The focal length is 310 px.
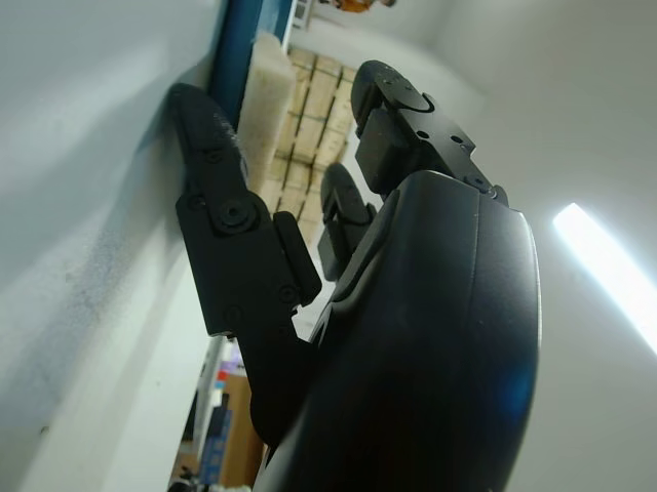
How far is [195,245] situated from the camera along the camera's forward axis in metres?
0.08

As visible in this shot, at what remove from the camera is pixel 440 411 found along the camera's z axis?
0.05m

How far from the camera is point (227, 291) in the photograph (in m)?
0.07

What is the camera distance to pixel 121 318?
104mm

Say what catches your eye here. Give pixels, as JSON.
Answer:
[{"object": "bread", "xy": [266, 93]}]

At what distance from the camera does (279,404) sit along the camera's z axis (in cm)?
6.7

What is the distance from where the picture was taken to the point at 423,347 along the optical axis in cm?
5.4

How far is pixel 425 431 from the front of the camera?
5.0cm

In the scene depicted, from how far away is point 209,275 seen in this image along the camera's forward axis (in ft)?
0.24
